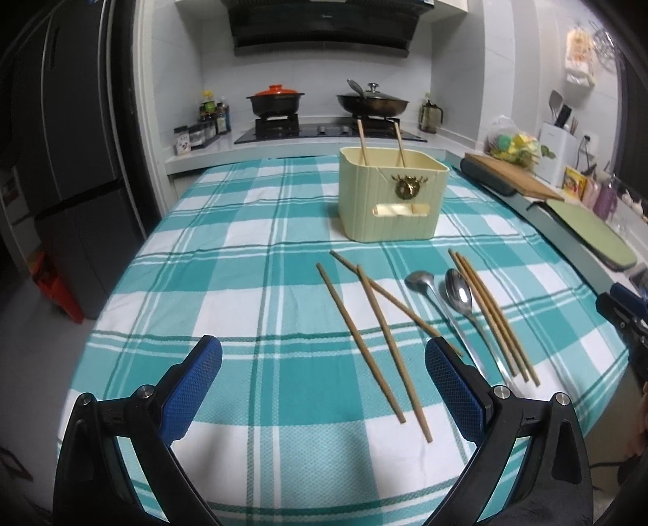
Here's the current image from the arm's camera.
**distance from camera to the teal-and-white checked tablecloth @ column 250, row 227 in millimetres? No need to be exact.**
424mm

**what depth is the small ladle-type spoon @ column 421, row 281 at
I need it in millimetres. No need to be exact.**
297mm

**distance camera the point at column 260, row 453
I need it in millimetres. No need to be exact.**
152mm

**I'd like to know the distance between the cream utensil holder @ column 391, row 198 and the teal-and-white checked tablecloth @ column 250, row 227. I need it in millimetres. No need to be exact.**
241mm

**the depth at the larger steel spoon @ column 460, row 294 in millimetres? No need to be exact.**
274mm

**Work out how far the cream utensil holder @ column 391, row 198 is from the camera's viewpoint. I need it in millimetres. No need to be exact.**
342mm

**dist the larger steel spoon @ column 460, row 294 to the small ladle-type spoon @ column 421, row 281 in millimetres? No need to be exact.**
52mm

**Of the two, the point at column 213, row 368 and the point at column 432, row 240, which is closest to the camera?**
the point at column 213, row 368

